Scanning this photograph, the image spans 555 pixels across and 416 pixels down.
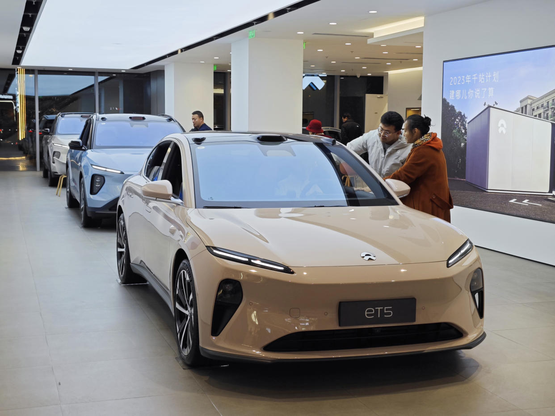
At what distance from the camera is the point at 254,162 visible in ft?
14.3

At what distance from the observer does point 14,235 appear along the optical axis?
28.2ft

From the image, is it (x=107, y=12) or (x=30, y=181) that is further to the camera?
(x=30, y=181)

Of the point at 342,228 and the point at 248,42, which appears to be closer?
the point at 342,228

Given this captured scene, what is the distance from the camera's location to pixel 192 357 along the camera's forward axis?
3.61m

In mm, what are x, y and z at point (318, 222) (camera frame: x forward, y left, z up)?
(3746, -241, -87)

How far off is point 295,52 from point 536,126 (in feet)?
25.2

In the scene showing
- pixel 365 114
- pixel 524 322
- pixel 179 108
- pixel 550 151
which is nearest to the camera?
pixel 524 322

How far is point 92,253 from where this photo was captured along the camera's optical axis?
7383 mm

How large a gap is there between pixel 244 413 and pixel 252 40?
11805 mm

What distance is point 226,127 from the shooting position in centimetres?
2620

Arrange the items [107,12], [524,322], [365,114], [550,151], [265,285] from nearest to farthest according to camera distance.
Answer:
[265,285], [524,322], [550,151], [107,12], [365,114]

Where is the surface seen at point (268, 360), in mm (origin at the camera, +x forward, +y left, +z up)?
(3182, 45, -754)

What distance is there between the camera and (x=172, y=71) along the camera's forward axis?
2058 cm

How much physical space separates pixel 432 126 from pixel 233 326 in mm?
7166

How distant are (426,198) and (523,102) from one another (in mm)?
3265

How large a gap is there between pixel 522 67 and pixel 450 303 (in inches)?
209

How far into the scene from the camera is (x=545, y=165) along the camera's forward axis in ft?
24.3

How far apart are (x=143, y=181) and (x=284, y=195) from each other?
1667 millimetres

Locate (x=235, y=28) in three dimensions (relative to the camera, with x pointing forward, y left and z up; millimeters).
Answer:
(12977, 852, 3618)

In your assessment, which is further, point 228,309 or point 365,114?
point 365,114

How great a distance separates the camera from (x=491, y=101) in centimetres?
825

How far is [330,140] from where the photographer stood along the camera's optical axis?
15.8 ft
